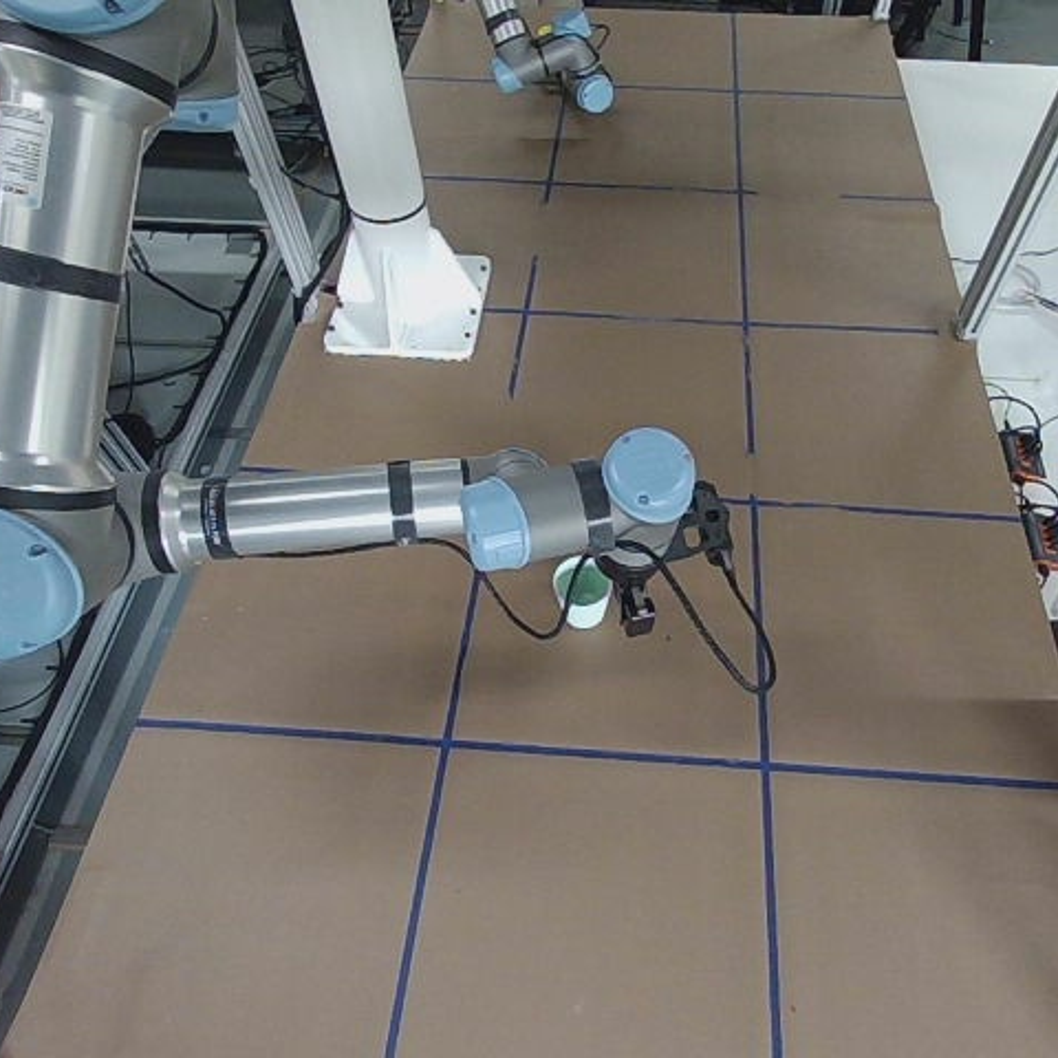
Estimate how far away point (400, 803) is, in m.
0.982
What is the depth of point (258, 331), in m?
2.572
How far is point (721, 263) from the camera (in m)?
1.566
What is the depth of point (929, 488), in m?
1.259
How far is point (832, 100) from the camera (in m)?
1.912
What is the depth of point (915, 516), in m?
1.227
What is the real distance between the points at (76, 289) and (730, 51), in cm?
194.3
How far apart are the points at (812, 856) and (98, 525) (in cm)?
80.8
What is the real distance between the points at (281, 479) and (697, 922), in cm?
65.2
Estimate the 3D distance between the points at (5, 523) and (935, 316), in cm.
141.7
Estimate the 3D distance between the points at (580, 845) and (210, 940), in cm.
41.9
